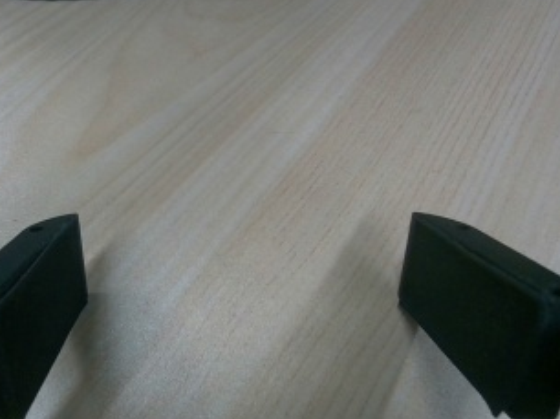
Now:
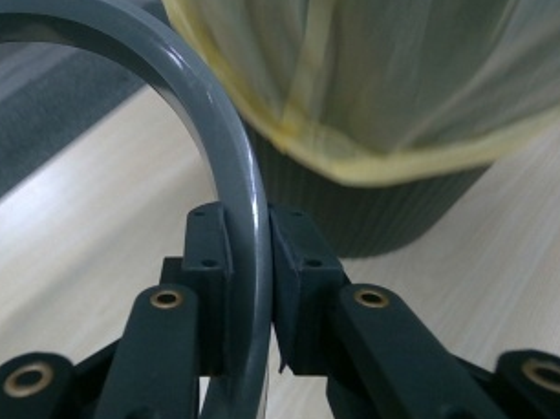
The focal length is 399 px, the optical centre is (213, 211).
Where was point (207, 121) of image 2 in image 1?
moved
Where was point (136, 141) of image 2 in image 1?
out of view
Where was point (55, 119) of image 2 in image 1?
out of view
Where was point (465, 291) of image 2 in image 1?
[284, 41]
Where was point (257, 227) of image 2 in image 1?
moved
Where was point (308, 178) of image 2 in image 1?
out of view
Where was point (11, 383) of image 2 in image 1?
on the gripper
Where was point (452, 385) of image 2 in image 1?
on the gripper
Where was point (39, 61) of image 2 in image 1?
out of view
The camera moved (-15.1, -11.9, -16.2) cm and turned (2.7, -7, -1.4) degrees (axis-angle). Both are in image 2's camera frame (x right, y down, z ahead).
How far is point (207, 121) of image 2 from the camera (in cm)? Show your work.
In image 1: it moved, so can't triangulate
Depth ≈ 10.5 cm
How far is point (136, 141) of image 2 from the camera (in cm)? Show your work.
In image 1: out of view, so can't triangulate
Depth ≈ 42.2 cm
